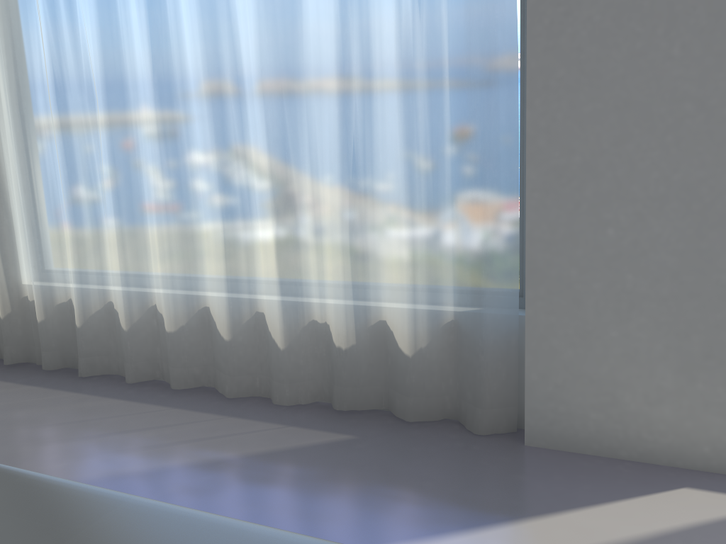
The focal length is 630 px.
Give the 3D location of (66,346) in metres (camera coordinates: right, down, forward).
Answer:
(-1.72, 0.44, 3.66)

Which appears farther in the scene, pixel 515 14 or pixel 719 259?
pixel 515 14

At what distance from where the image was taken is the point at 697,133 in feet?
6.84

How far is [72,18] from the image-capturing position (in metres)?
3.18

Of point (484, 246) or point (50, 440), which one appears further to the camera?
point (50, 440)

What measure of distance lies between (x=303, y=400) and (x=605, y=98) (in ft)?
6.07

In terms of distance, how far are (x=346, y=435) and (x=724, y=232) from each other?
1.64 metres

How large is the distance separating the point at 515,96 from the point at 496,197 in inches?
15.2

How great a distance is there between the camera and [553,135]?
2.27 metres

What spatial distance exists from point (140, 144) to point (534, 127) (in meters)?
1.96

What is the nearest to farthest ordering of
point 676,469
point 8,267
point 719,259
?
point 719,259, point 676,469, point 8,267

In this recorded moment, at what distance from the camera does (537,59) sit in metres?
2.24

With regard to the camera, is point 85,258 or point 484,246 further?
point 85,258

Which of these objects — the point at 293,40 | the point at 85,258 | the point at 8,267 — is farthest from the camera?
the point at 8,267

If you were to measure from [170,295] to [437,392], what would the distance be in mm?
1437

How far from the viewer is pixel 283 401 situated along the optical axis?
3011 millimetres

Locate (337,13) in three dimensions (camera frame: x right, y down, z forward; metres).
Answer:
(-0.11, -1.06, 2.56)

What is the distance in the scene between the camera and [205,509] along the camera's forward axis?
7.10 ft

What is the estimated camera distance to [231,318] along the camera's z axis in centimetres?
306

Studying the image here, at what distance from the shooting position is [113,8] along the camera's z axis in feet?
10.0

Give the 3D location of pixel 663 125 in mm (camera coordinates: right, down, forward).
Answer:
(1016, -496, 2122)

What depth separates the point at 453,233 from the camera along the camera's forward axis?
2613mm

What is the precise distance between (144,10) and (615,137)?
218 cm
